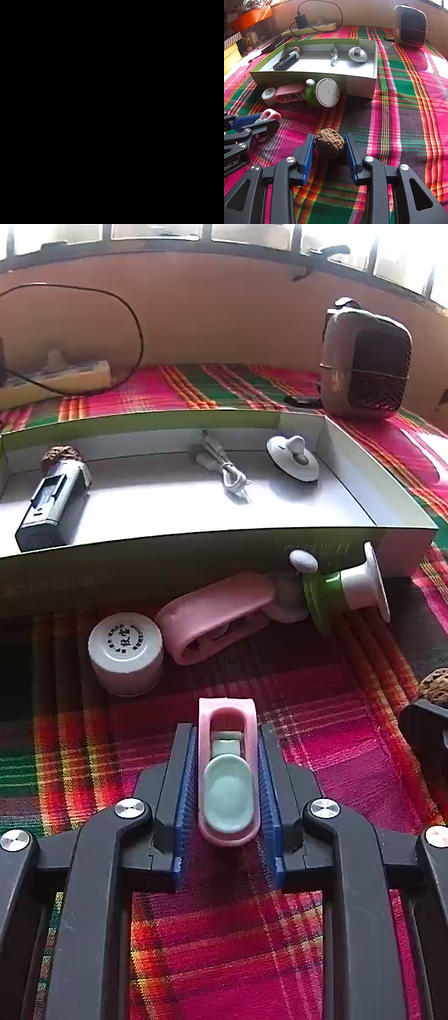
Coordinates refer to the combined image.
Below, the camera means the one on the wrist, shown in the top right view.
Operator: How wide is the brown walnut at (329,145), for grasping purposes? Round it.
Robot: 3 centimetres
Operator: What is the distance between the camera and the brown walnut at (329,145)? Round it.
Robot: 10 centimetres
